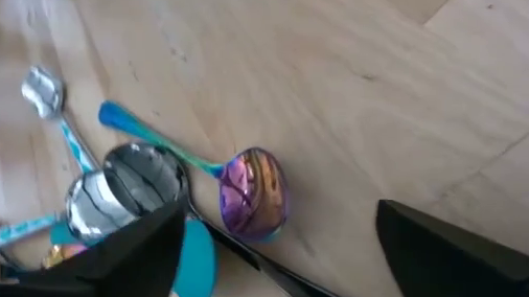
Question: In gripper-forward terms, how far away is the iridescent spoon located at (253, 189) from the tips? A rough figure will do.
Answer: 1 cm

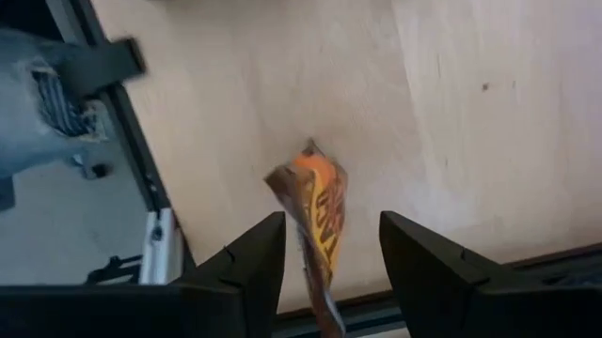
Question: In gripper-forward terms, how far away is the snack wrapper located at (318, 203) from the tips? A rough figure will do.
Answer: 3 cm

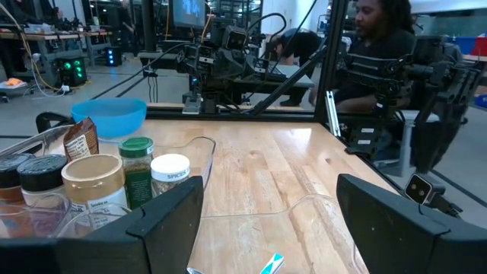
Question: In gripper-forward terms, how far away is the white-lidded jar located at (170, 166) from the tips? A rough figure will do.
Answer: 16 cm

